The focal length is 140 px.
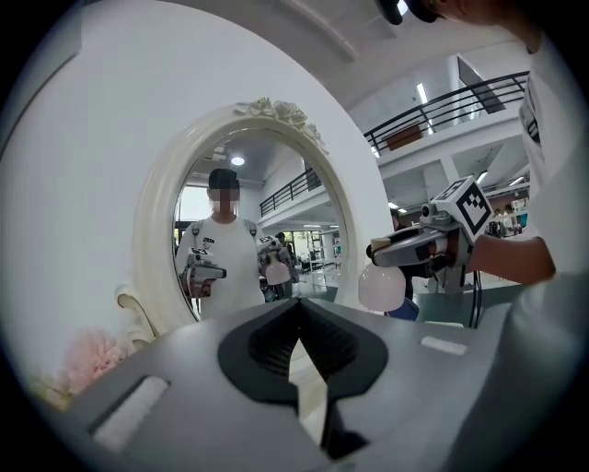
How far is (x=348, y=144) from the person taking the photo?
0.614m

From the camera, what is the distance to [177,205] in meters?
0.158

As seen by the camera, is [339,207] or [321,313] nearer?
[321,313]

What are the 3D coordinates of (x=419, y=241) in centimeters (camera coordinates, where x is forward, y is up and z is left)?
(14.6, -0.9, -16.0)

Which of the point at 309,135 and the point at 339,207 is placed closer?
the point at 309,135

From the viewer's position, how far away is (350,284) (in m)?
0.413

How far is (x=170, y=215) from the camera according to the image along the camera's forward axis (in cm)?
14.5

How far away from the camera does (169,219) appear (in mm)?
143

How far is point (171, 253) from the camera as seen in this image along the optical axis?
0.142m

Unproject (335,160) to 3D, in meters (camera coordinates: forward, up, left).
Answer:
(0.449, 0.263, -0.138)

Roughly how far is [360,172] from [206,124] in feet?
2.206

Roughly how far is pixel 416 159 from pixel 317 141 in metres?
2.925

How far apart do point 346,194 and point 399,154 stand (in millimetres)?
2918

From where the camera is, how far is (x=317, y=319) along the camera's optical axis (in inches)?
3.26

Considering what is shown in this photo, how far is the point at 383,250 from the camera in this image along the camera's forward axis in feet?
0.562

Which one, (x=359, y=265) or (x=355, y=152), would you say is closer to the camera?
(x=359, y=265)

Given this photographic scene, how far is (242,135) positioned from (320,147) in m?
0.236
